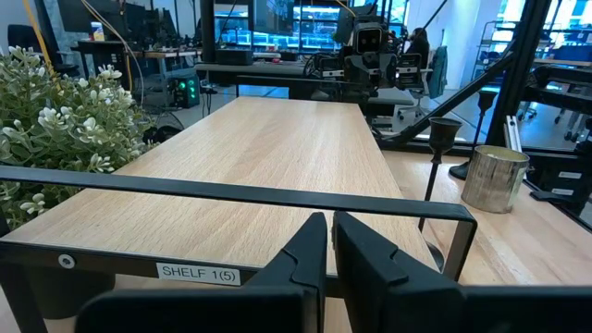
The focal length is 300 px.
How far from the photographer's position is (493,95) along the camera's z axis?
63.4cm

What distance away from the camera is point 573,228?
43.4 cm

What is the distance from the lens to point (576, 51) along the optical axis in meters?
3.246

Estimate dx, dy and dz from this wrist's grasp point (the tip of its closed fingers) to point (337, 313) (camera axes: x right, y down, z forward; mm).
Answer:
(26, 116, 171)

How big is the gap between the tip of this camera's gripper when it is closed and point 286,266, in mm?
46

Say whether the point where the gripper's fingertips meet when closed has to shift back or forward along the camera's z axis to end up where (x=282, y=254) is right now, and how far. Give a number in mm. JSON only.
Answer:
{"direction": "back", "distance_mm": 39}

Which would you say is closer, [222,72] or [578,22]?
[222,72]

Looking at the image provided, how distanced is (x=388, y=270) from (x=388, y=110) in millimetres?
889

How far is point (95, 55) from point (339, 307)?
3.826 metres

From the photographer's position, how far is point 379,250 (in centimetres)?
7.3

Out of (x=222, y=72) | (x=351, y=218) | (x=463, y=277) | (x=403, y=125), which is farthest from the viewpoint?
(x=222, y=72)

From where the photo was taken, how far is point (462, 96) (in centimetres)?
67.8

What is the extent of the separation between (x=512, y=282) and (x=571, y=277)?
7.6cm

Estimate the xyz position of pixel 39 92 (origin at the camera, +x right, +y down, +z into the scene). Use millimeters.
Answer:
(-186, -55, 212)

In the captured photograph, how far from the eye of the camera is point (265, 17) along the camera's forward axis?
0.970 m

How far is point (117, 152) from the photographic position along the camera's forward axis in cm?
24.3

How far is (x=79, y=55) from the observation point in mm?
3150

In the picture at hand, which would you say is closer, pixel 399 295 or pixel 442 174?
pixel 399 295

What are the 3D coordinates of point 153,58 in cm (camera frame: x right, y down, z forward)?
(-161.9, -123.1, 330.7)

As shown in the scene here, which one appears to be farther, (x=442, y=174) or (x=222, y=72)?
(x=222, y=72)

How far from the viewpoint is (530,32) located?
22.73 inches

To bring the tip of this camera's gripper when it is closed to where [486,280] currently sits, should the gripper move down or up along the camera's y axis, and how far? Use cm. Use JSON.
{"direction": "down", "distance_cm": 10.5}

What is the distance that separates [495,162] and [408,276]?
48.8cm

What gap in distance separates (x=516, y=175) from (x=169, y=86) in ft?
11.376

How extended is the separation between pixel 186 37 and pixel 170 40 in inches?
7.28

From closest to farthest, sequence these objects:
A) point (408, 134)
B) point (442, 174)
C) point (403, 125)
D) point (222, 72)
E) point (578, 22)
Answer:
1. point (442, 174)
2. point (408, 134)
3. point (403, 125)
4. point (222, 72)
5. point (578, 22)

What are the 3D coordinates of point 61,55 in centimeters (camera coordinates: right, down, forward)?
(-248.6, -119.0, 310.4)
